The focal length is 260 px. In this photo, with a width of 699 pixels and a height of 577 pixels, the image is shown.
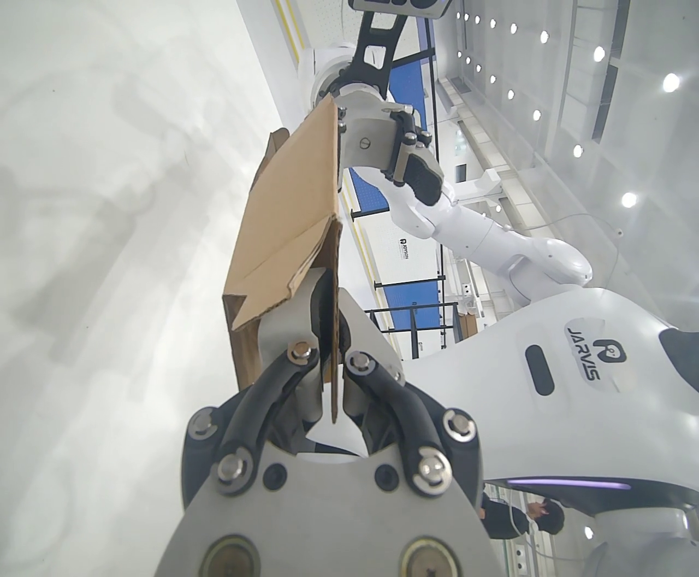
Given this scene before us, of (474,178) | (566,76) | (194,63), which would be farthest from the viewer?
(474,178)

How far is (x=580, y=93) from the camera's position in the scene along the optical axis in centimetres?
347.6

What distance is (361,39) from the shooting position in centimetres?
20.7

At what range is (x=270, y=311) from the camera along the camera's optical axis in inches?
3.99

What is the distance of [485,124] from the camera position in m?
5.543

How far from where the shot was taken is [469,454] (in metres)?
0.065

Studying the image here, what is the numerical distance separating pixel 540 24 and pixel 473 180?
103.69 inches

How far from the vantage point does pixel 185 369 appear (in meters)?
0.286

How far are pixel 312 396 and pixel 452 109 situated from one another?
745.2 cm

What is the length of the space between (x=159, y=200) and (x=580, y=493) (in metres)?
0.588

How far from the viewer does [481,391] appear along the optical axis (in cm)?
37.5

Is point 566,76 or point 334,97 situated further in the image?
point 566,76

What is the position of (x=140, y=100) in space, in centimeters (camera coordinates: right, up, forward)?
(-20.1, 20.0, 25.3)

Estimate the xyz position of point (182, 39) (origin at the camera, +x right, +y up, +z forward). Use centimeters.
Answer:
(-19.6, 32.6, 30.8)

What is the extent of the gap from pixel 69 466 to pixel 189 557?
0.222 m

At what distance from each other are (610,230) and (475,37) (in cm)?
507.7

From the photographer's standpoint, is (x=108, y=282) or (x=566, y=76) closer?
(x=108, y=282)

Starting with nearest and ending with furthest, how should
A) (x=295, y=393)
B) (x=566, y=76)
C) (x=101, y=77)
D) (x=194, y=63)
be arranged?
(x=295, y=393)
(x=101, y=77)
(x=194, y=63)
(x=566, y=76)

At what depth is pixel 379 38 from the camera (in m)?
0.205

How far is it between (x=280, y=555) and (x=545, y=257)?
554mm

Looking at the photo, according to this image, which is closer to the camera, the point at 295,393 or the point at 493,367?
the point at 295,393

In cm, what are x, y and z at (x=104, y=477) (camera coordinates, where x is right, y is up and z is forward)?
(-18.4, -14.7, 19.2)

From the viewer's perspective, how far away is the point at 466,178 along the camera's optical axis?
564.0 cm
